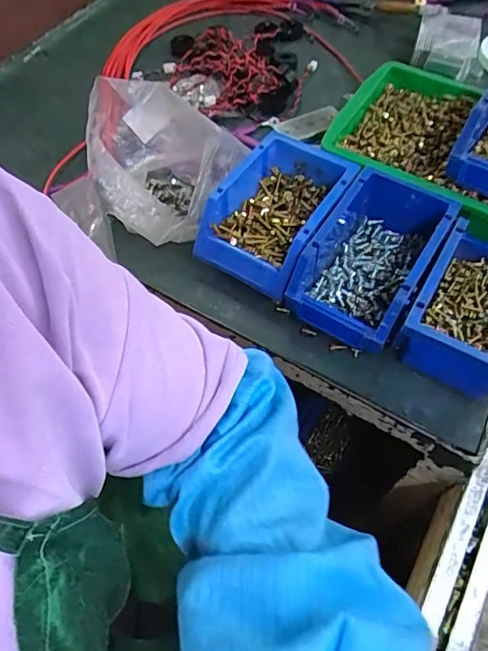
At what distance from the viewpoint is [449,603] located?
1.263 ft

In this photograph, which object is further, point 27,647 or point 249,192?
point 249,192

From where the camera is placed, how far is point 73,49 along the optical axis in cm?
75.1

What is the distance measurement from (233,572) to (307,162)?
1.389 feet

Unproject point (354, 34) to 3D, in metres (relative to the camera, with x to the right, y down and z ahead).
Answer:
(0.176, -0.463, 0.781)

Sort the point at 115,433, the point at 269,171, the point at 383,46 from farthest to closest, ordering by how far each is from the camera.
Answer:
the point at 383,46
the point at 269,171
the point at 115,433

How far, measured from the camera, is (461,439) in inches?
16.70

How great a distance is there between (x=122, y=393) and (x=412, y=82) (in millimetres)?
563

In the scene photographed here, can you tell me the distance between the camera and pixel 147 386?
0.240 m

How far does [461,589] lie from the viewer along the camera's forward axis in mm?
389

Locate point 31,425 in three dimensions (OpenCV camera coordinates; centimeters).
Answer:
(-8.0, 3.8, 18.5)

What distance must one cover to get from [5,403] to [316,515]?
0.567 feet

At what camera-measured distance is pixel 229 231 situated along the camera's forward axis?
19.68 inches

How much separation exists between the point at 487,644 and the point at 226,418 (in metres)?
0.280

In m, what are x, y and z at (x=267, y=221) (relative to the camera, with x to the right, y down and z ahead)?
(0.025, -0.110, 0.516)

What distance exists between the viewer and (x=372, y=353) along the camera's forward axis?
46.5cm

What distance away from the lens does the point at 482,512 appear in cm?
41.9

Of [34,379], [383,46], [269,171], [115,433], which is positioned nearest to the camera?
[34,379]

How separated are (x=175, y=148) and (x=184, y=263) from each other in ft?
0.455

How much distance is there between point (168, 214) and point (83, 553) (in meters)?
0.385

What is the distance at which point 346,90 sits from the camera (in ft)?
2.245

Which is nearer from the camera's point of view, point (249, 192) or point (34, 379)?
point (34, 379)

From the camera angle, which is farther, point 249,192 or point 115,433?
point 249,192
